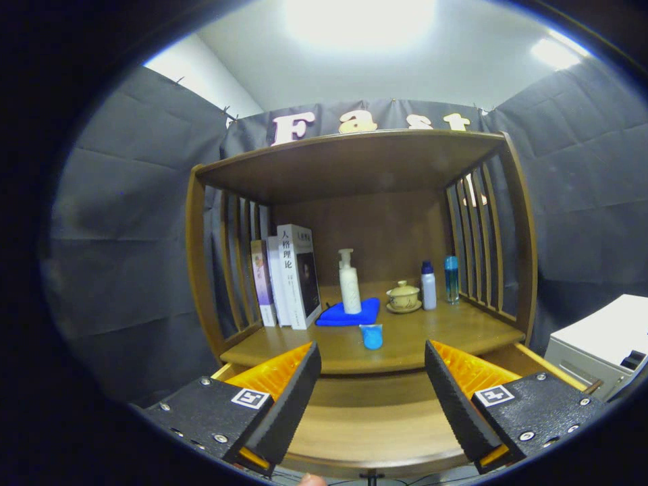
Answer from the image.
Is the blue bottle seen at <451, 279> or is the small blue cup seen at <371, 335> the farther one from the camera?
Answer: the blue bottle
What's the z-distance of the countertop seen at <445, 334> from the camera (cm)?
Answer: 31.6 cm
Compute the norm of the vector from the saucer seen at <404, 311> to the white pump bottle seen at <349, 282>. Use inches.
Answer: 6.0 in
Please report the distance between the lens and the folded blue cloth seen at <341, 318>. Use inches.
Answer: 18.6 in
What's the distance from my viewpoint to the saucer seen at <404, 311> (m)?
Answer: 0.471 m
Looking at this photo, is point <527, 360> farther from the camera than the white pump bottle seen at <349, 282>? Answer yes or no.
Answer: no
